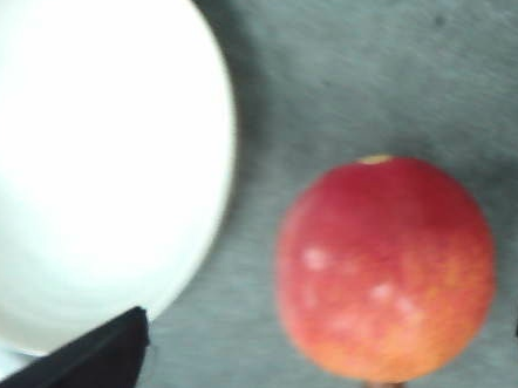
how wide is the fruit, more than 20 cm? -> no
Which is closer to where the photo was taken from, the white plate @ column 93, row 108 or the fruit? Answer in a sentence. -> Between the fruit and the white plate @ column 93, row 108, the nearer to the camera turns out to be the fruit.
